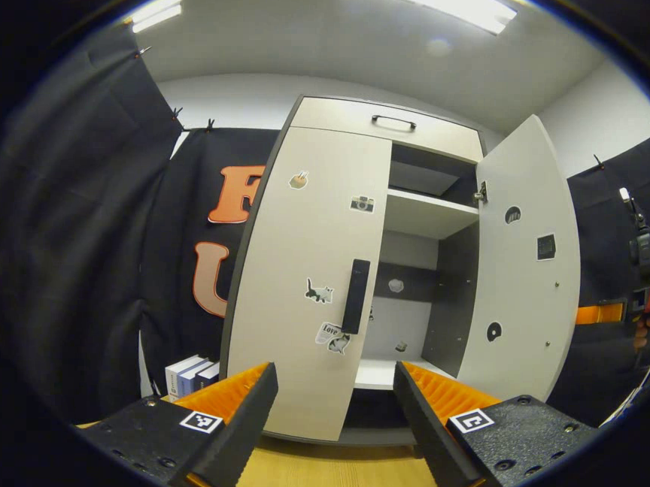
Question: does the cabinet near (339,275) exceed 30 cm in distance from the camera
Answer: Yes

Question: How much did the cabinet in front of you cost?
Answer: I can't tell what the cabinet cost from the photo.

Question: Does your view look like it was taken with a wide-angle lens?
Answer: Yes, straight edges look curved and the corners are dark, as with a fisheye lens.

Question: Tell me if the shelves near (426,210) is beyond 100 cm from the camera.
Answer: No

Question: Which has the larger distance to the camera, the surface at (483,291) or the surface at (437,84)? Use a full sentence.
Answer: Of the surface at (483,291) and the surface at (437,84), the one sitting further away is the surface at (437,84).

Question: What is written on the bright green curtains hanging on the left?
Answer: The curtains on the left are black, not bright green, with the orange letters 'F' and 'U' visible on the dark fabric.

